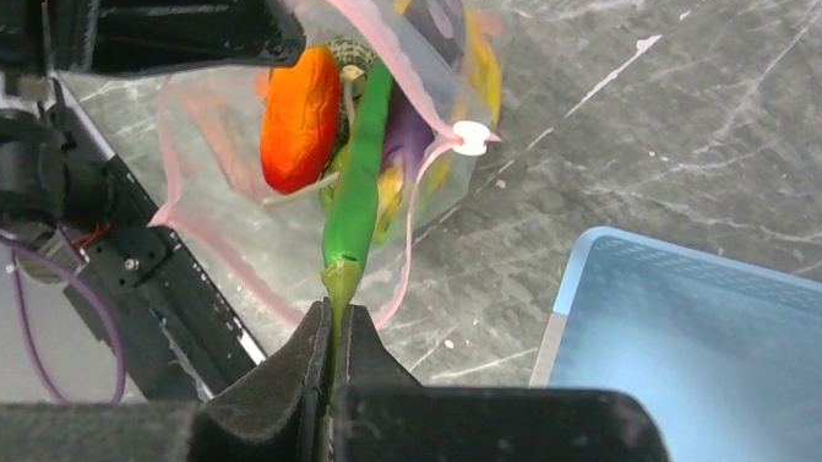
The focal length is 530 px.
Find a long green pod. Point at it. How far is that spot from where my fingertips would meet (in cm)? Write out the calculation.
Where the fingertips would meet: pixel (342, 314), depth ≈ 14.9 cm
Long green pod: pixel (355, 197), depth ≈ 18.2 cm
Ahead = object depth - fingertip depth = 18.2 - 14.9 = 3.3 cm
Right of the fingertips ≈ 0.3 cm
Down from the fingertips ≈ -3.6 cm
Total distance = √(ahead² + right² + down²) = √(3.3² + 0.3² + (-3.6)²) = 4.9 cm
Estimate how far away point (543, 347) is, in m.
0.357
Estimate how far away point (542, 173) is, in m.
0.445
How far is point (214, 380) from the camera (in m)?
0.486
